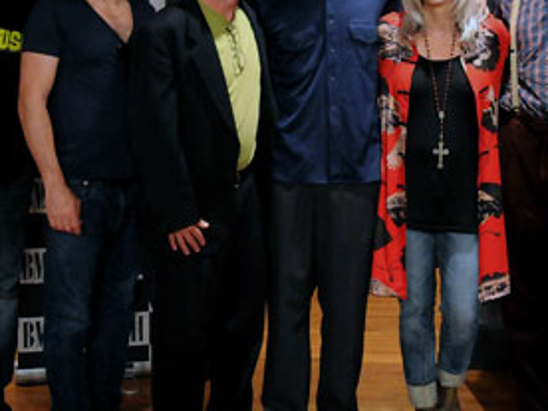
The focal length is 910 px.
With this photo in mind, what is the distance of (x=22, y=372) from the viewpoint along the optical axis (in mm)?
4039

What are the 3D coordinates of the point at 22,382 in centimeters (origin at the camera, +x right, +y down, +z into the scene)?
(-108, 76, 404)

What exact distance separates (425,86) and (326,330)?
0.88 m

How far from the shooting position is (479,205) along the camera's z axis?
2.97 meters

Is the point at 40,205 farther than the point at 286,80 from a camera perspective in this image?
Yes

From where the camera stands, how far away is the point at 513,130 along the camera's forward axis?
3084 millimetres

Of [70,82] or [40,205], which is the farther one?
[40,205]

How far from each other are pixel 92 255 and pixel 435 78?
1261 mm

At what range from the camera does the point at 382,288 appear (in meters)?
3.06

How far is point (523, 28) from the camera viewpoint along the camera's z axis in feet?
9.96

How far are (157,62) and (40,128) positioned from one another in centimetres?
47

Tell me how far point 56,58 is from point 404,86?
110cm

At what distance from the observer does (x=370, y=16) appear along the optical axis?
2.96 meters

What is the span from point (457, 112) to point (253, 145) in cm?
68

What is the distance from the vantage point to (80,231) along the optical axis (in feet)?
9.82

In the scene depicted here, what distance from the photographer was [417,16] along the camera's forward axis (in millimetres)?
2941

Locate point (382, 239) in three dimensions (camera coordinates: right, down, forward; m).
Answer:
(0.37, 0.11, 3.06)

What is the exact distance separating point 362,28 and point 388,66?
15 centimetres

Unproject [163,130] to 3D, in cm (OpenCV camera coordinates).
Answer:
(-32, -22, 273)

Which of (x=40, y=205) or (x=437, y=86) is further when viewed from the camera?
(x=40, y=205)

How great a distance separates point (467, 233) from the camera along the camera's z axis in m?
2.97
